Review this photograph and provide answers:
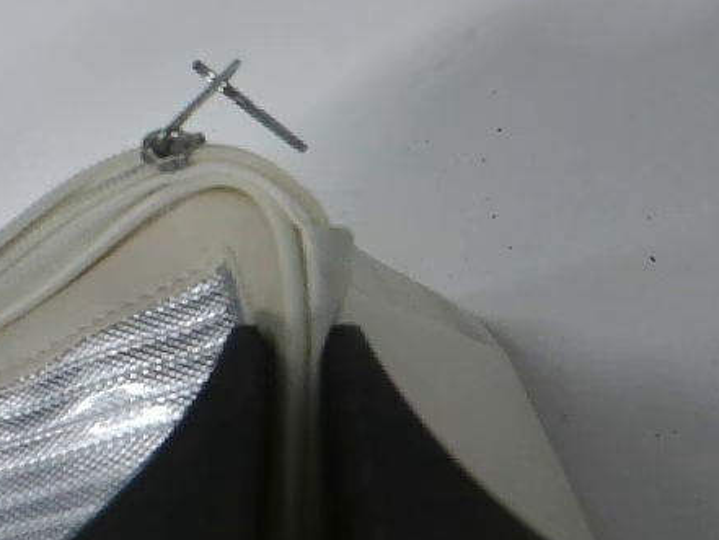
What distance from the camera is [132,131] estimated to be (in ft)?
1.115

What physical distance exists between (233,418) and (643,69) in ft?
0.658

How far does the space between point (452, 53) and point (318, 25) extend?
0.198ft

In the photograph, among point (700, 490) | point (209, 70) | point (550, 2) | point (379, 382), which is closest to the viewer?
point (379, 382)

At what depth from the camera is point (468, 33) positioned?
277mm

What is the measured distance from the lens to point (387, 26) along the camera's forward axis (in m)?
0.293

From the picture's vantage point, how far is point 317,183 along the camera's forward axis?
0.951 feet

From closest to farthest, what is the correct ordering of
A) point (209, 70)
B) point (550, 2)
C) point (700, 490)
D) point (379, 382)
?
point (379, 382) < point (700, 490) < point (550, 2) < point (209, 70)

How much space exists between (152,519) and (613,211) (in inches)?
7.70

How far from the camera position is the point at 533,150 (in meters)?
0.255

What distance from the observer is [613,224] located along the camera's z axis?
23.9 cm

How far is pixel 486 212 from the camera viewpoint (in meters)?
0.258

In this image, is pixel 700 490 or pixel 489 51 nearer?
pixel 700 490

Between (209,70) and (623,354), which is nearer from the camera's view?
(623,354)

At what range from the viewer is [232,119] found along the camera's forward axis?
317mm

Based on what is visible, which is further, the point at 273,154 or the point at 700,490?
the point at 273,154

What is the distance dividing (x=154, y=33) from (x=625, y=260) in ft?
0.747

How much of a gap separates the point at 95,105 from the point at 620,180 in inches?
9.15

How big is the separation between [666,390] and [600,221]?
2.01 inches

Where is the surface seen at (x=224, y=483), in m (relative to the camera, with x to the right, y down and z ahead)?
(-0.013, 0.021, 0.079)

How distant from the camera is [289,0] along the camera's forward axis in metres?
0.318

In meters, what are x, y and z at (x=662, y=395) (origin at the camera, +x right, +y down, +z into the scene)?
(0.080, 0.033, 0.222)

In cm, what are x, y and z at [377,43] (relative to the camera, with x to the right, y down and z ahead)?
(0.7, -8.4, 29.3)
